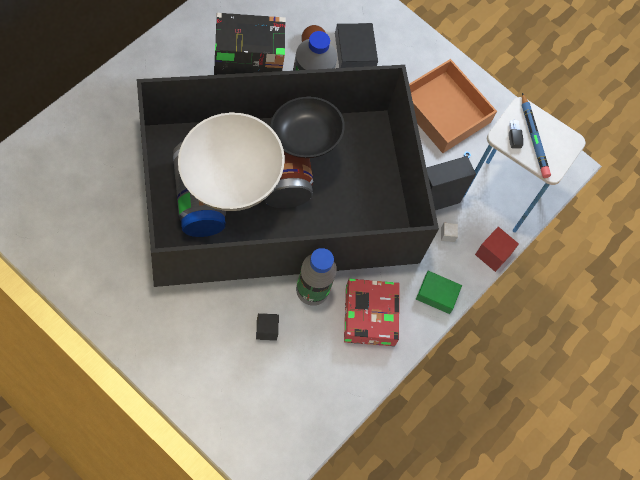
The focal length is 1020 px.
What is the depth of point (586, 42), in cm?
251.8
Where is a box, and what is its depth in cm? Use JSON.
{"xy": [356, 45], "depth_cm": 157.5}
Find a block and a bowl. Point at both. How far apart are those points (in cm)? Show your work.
Block: pixel (449, 232), depth ≈ 147.0 cm
Bowl: pixel (308, 127), depth ≈ 144.0 cm
Difference across the image ≈ 25.1 cm
Depth difference = 147.0 - 144.0 = 3.0 cm
Total distance = √(difference across the image² + depth difference²) = √(25.1² + 3.0²) = 25.3 cm
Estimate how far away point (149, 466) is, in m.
1.09
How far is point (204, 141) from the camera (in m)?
1.40
